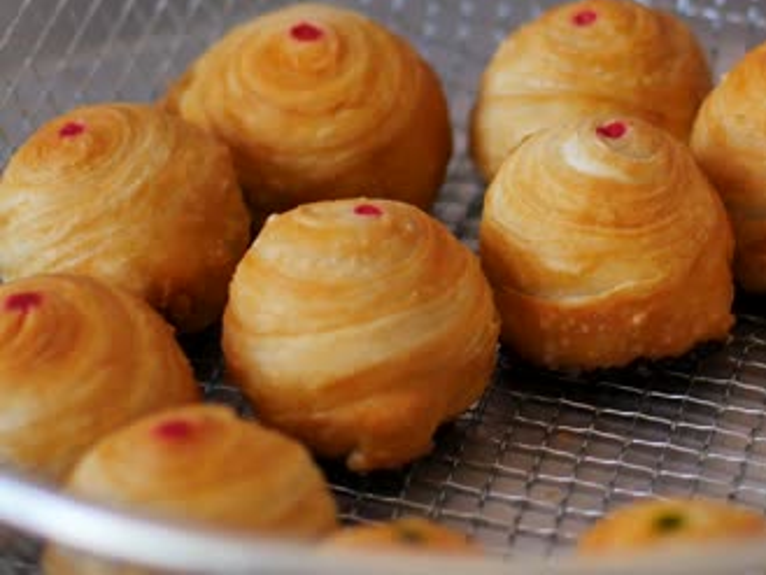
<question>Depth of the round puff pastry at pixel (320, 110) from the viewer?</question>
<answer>0.475m</answer>
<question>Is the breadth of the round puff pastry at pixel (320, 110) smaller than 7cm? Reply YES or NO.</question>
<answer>YES</answer>
